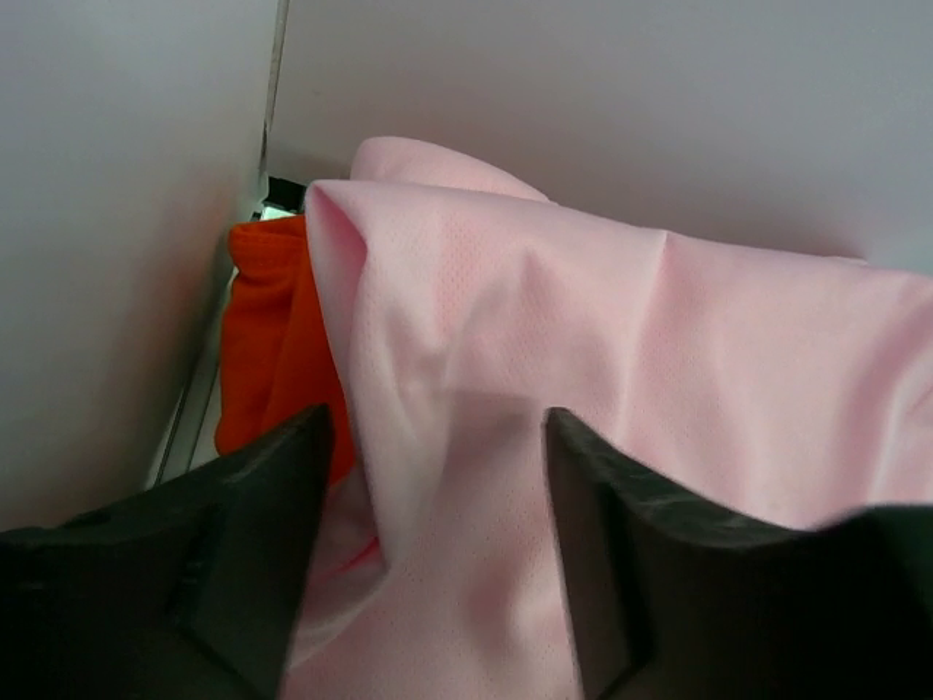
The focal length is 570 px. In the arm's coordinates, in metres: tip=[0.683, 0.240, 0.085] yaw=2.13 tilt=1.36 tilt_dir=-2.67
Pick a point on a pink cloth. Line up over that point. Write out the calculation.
Pink cloth: pixel (763, 375)
Where the gripper would land: (435, 419)
Gap right in the picture ≈ 0.118 m
Gap up in the picture ≈ 0.031 m
Picture right, in the arm's axes = (cos(yaw), sin(yaw)) = (cos(2.13), sin(2.13)) = (-0.531, 0.848)
Picture up, in the arm's axes = (-sin(yaw), cos(yaw)) = (-0.848, -0.531)
Move = gap right * picture right + gap up * picture up = 0.118 * (-0.531, 0.848) + 0.031 * (-0.848, -0.531) = (-0.089, 0.084) m
Target = tip + move = (0.683, 0.240) + (-0.089, 0.084) = (0.594, 0.324) m
Length of the move = sqrt((-0.089)^2 + 0.084^2) = 0.122 m
Already lined up (within 0.02 m)? 0.122 >= 0.02, so no
